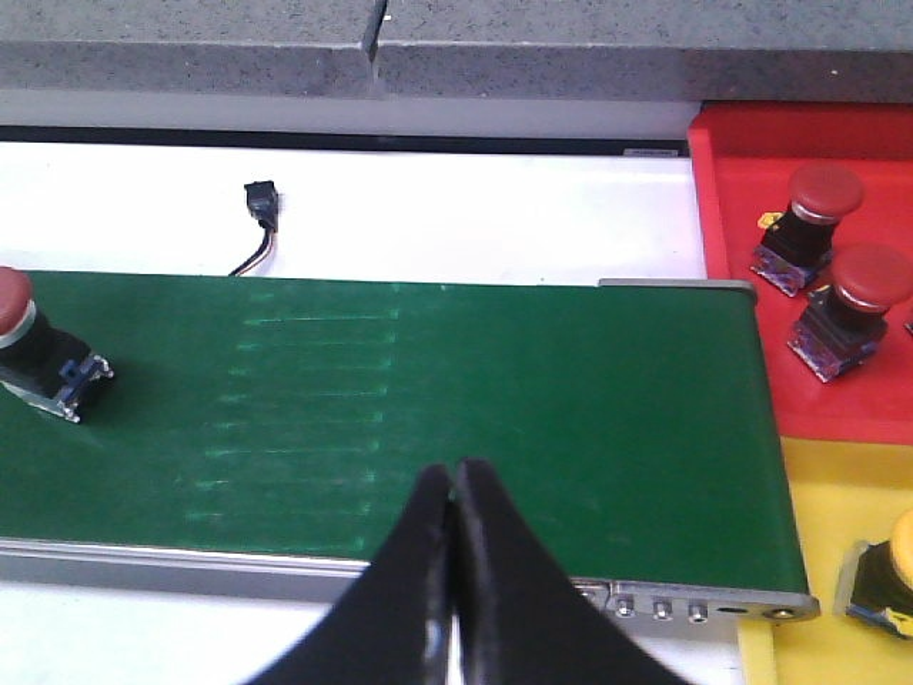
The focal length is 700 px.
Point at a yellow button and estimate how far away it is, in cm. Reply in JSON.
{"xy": [902, 535], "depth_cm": 27.5}
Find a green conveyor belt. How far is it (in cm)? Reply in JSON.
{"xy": [274, 413], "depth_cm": 33.3}
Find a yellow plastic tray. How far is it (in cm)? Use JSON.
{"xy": [850, 485], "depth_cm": 36.0}
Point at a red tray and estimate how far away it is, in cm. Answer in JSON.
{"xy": [746, 146], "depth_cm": 48.9}
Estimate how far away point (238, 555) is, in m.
0.298
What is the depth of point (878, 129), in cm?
46.6
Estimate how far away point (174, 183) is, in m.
0.526
